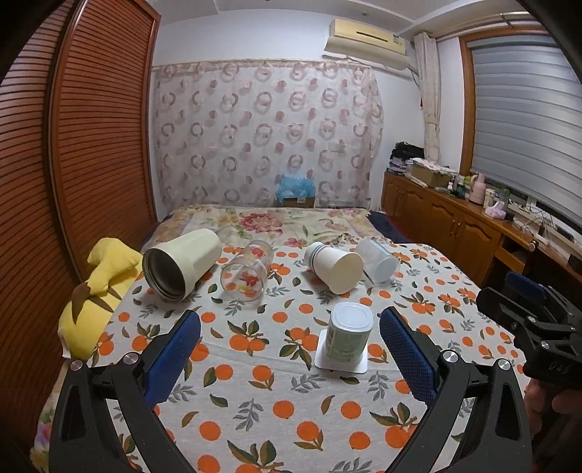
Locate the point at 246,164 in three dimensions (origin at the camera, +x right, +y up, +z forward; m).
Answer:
(-0.428, 0.810, 2.045)

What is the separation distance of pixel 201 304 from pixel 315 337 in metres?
0.174

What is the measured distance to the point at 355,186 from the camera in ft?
7.291

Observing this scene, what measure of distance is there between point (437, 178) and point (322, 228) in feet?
3.846

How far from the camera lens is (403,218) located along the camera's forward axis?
1.954 m

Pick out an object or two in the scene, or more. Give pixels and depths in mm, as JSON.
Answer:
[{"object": "small pale green cup", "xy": [350, 336], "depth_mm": 204}, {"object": "white square coaster", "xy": [343, 366], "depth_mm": 227}]

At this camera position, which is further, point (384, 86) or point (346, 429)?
point (384, 86)

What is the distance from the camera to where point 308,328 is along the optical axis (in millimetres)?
284

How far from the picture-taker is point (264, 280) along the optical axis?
316mm

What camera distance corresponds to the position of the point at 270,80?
169.0 cm

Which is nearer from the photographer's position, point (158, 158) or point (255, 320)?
point (255, 320)

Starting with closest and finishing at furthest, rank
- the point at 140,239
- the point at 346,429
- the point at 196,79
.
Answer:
1. the point at 346,429
2. the point at 140,239
3. the point at 196,79

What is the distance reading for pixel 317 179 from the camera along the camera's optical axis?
2.194 m

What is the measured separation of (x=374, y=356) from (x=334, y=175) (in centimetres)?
214.8

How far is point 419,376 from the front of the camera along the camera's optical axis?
63mm

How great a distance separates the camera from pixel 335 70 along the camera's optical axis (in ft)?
5.488

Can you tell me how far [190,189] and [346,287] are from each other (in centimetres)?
215.0

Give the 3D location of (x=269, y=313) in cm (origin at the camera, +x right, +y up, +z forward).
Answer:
(-3.0, -9.3, 30.6)
